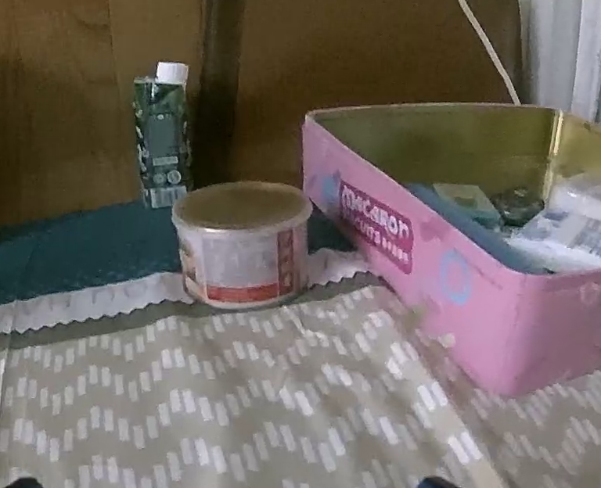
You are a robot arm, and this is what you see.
the surface at (354,404) observed depth	26.5 centimetres
d(the surface at (377,31), the surface at (163,263))	36.5 centimetres
the surface at (268,409) depth from viewpoint	26.2 centimetres
farthest of the surface at (377,31) and the surface at (461,471)	The surface at (377,31)
the surface at (516,24) z-depth	63.3 centimetres
the surface at (203,332) depth	32.1 centimetres
depth at the surface at (163,263)	40.0 centimetres
